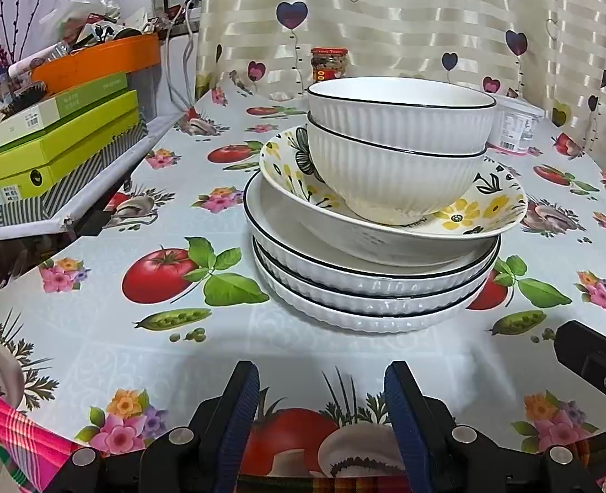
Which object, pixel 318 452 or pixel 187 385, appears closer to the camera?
pixel 318 452

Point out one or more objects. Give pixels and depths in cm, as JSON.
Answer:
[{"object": "orange tub", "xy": [100, 60], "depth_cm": 50.1}, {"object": "yellow-flowered dish", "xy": [480, 211], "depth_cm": 21.6}]

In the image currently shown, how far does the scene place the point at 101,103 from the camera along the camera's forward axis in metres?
0.468

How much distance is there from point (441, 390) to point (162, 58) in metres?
0.850

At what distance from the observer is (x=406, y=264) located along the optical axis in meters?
0.176

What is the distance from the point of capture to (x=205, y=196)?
362 millimetres

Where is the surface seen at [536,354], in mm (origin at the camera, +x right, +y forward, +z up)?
(155, 178, -67)

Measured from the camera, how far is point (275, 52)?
0.659m

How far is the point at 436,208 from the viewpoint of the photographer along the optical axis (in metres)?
0.194

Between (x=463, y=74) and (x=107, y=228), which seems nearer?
(x=107, y=228)

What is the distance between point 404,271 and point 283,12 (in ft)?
2.156

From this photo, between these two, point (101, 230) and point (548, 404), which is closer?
point (548, 404)

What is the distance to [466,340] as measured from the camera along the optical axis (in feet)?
0.634

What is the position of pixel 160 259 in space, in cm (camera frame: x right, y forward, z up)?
(-12.4, 27.6, -0.9)

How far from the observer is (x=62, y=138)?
1.220 ft

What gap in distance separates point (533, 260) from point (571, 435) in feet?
0.571

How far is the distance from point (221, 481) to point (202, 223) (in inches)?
10.93

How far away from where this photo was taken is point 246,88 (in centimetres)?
72.2
